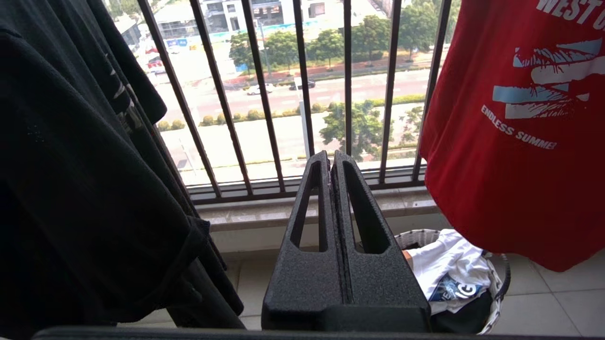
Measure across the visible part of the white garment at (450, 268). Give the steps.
Actual span ≈ 19.8 cm
Opposite edges: (438, 239), (466, 303)
Span in the image = √((466 − 438)² + (303 − 239)²) = 70 px
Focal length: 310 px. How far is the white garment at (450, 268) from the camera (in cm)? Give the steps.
Depth = focal length × actual span / span in the image = 310 × 19.8 / 70 = 87.7 cm
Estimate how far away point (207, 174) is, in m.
1.199
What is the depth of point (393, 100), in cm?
101.7
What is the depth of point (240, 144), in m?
1.126
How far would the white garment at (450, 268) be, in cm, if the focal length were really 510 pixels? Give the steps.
Depth = focal length × actual span / span in the image = 510 × 19.8 / 70 = 144.3 cm
